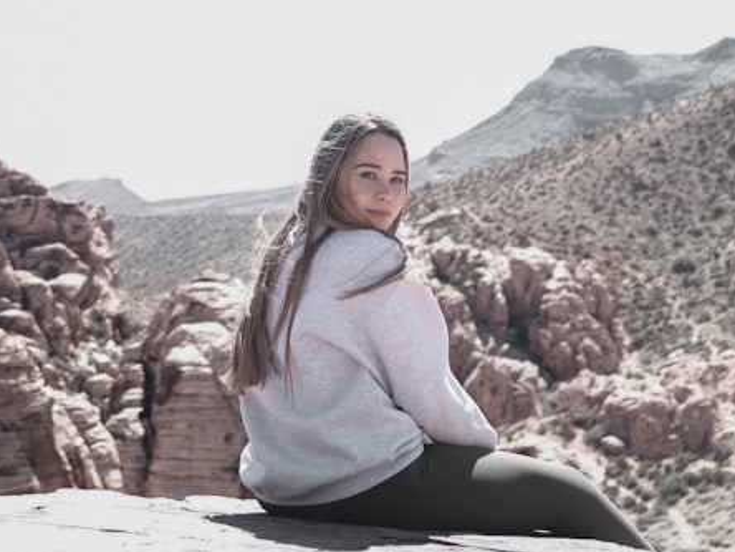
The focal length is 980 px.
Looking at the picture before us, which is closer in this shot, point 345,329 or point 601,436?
point 345,329

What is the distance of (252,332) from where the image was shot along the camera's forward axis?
13.3ft

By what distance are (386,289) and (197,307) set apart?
21.1 metres

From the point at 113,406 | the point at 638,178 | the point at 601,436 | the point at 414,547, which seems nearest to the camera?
the point at 414,547

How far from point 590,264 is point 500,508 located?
4564 cm

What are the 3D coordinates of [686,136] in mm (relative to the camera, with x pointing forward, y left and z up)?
(65489, -20945, 9232)

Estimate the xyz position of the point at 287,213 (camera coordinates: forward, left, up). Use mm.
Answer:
(4395, 366, 286)

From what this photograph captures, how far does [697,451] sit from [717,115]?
123 ft

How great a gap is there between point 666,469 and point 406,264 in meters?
34.5

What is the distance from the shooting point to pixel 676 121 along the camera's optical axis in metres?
67.4

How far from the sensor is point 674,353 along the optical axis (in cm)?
4270

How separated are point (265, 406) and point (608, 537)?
1.45 metres

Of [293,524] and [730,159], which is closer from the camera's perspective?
[293,524]

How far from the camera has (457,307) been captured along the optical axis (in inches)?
1651

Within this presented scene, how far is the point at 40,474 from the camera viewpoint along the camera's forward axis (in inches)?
829

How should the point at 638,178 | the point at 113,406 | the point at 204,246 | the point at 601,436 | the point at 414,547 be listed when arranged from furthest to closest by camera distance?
the point at 204,246, the point at 638,178, the point at 601,436, the point at 113,406, the point at 414,547

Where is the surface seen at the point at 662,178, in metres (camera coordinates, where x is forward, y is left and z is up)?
(61.04, -18.08, 6.06)

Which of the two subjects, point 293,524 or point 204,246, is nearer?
point 293,524

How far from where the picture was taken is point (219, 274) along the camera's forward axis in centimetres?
2681

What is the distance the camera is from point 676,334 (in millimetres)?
44416

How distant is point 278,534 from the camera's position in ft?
11.7

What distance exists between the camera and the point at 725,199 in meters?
58.5

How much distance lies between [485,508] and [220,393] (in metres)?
18.8
